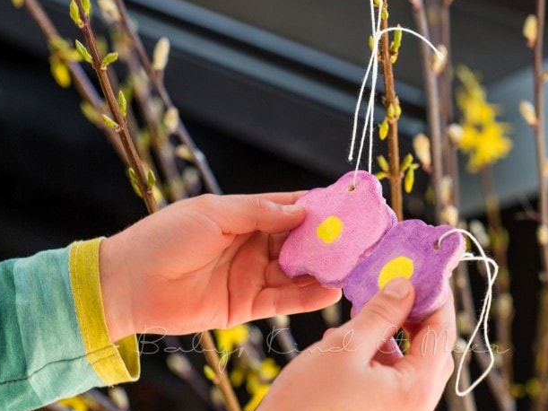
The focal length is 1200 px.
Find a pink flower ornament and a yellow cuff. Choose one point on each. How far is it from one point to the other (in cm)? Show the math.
Pink flower ornament: at (337, 229), depth ~ 55.4 cm
Yellow cuff: at (94, 319), depth ~ 59.1 cm
Difference in the image plane ~ 12.7 cm
Depth difference = 59.1 - 55.4 = 3.7 cm
Distance = sqrt(difference in the image plane**2 + depth difference**2) = sqrt(12.7**2 + 3.7**2) = 13.2 cm
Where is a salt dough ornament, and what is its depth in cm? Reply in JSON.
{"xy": [410, 265], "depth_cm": 52.6}
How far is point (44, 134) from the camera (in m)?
0.806
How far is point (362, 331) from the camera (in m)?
0.504
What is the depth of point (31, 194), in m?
0.806
